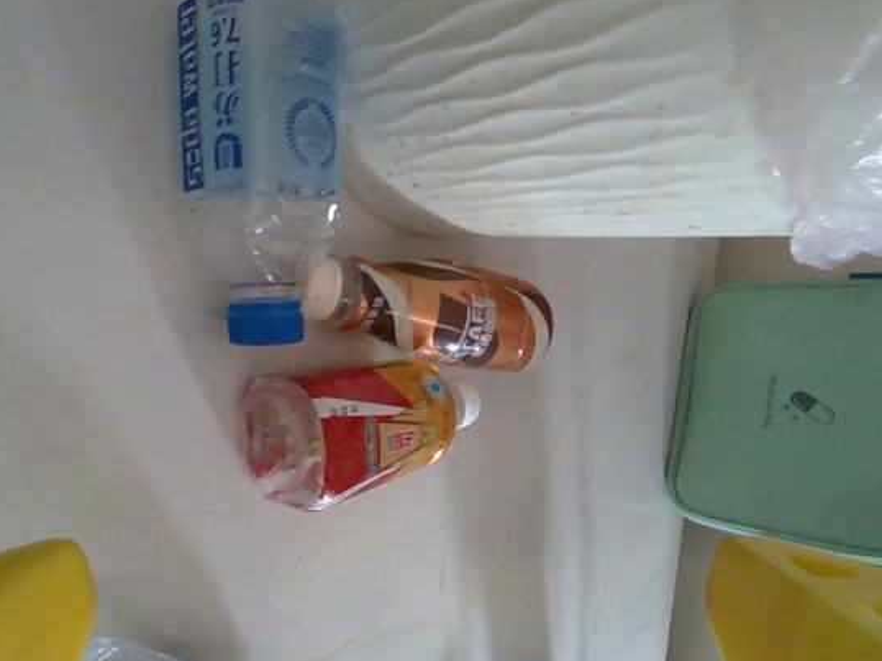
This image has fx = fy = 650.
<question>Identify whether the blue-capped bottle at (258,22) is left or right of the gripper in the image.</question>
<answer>left</answer>
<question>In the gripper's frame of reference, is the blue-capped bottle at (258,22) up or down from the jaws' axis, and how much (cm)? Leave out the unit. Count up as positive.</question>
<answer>+7.3</answer>
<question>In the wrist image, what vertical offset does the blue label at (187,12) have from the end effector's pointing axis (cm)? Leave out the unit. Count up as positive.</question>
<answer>+7.6</answer>
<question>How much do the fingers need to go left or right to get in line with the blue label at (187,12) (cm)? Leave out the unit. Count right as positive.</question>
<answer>-8.3</answer>
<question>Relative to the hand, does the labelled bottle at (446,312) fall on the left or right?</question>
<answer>right</answer>
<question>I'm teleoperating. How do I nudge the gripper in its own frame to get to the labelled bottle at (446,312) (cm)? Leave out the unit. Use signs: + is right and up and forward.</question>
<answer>+2.7, -6.3, +23.4</answer>
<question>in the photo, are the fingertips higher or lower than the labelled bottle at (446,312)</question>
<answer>lower</answer>
